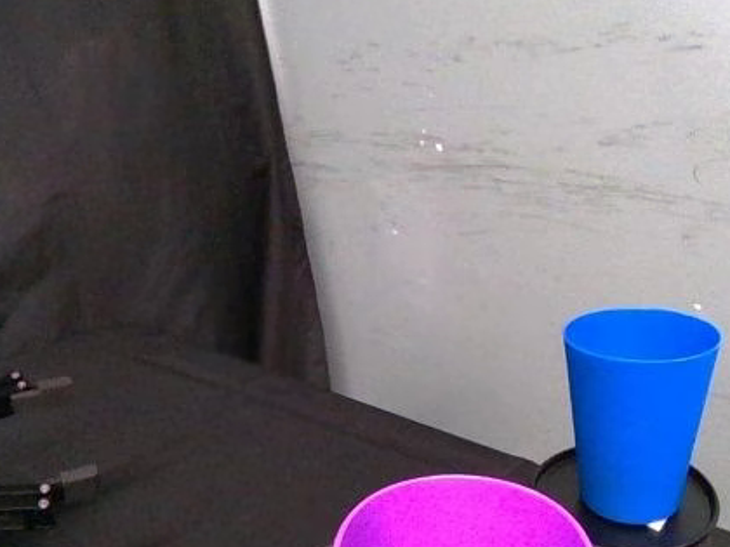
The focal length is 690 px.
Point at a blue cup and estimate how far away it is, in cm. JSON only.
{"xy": [619, 454], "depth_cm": 28.2}
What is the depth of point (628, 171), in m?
0.667
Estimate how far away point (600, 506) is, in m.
0.301
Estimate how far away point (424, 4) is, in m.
0.759
